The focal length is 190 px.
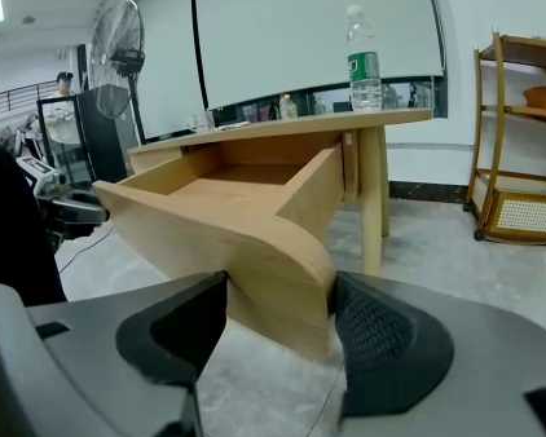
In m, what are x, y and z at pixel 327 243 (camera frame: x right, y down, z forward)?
(0.213, 0.102, 0.754)

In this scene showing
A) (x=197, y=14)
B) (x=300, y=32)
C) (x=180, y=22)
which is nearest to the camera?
(x=300, y=32)

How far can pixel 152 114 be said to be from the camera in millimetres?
2080

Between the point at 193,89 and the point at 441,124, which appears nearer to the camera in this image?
the point at 441,124

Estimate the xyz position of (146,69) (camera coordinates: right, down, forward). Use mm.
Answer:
(-1636, -1792, 1767)

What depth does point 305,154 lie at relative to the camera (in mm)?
373

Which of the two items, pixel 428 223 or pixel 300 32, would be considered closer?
pixel 428 223

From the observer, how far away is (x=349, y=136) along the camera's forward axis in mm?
238

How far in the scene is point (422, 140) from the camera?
0.742 metres

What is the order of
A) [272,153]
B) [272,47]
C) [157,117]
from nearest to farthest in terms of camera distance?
1. [272,153]
2. [272,47]
3. [157,117]

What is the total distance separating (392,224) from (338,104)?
2.932 feet

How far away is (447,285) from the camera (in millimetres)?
448

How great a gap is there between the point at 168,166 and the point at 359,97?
419 millimetres

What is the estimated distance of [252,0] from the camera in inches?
32.92

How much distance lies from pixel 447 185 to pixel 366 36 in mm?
827

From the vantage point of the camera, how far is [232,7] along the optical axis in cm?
92.3

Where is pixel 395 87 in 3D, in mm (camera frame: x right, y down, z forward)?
(724, -744, 856)

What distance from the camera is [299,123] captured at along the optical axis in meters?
0.219

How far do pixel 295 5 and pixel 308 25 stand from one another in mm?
171

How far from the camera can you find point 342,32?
2.434 feet

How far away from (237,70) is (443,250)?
163.3 cm

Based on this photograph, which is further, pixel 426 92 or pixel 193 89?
pixel 193 89

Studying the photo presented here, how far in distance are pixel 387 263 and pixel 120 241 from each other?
4.147ft
